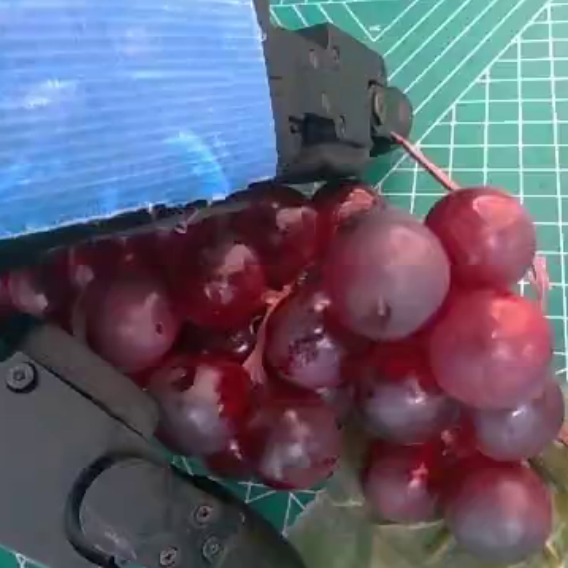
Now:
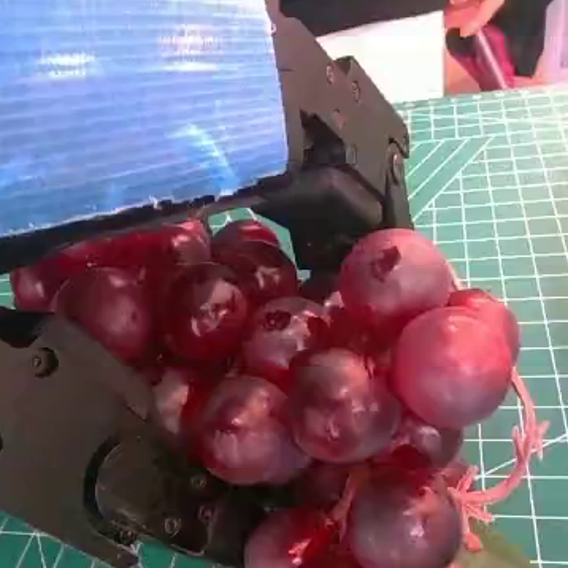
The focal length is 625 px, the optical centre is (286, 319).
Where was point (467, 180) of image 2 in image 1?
[526, 45]
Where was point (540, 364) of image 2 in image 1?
out of view
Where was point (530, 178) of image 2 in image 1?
out of view
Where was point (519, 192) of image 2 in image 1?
out of view
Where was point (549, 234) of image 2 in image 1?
out of view
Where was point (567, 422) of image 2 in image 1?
out of view
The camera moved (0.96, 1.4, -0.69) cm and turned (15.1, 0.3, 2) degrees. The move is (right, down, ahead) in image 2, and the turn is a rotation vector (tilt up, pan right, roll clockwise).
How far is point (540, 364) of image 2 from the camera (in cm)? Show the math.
In image 1: out of view, so can't triangulate
Estimated depth: about 15.4 cm
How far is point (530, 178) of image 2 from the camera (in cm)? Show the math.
In image 1: out of view, so can't triangulate
Estimated depth: about 21.7 cm
